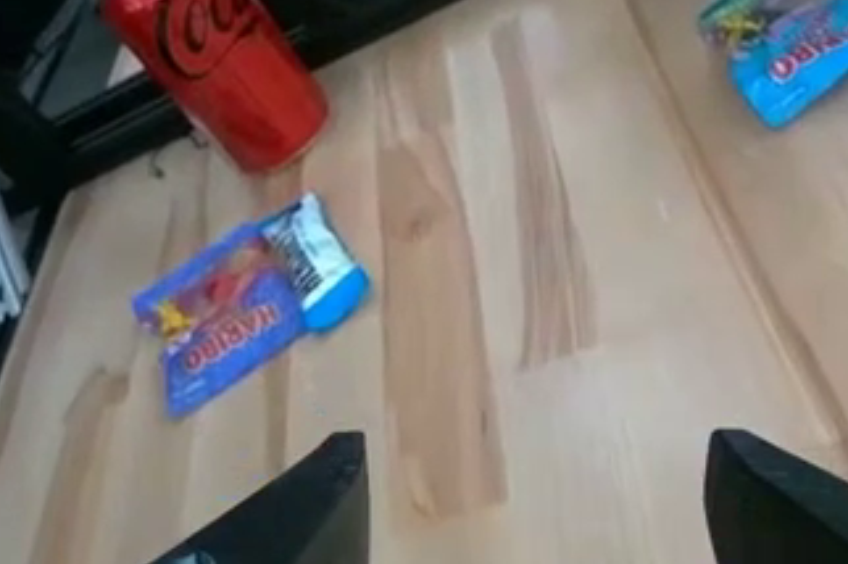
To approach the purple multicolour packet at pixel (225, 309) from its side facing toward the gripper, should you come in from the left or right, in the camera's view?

Right.

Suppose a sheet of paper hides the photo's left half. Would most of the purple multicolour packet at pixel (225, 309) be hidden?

Yes.

